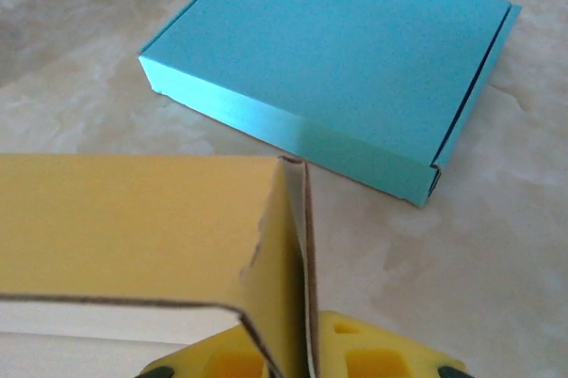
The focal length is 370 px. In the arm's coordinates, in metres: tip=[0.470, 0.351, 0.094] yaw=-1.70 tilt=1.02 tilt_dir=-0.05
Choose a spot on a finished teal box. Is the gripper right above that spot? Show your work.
Finished teal box: pixel (356, 70)
Spot straight below the gripper: (325, 367)
Offset right in the picture ≈ 0.024 m
Offset up in the picture ≈ 0.143 m
Picture right, in the arm's axes = (cos(yaw), sin(yaw)) = (cos(-1.70), sin(-1.70)) = (-0.129, -0.992)
Picture up, in the arm's axes = (-sin(yaw), cos(yaw)) = (0.992, -0.129)
Move = offset right × picture right + offset up × picture up = 0.024 × (-0.129, -0.992) + 0.143 × (0.992, -0.129) = (0.139, -0.042) m
Goal = tip + move = (0.470, 0.351) + (0.139, -0.042) = (0.609, 0.309) m
Distance to move = √(0.139² + (-0.042)²) = 0.145 m
Lined up (within 0.02 m)? 0.145 ≥ 0.02, so no
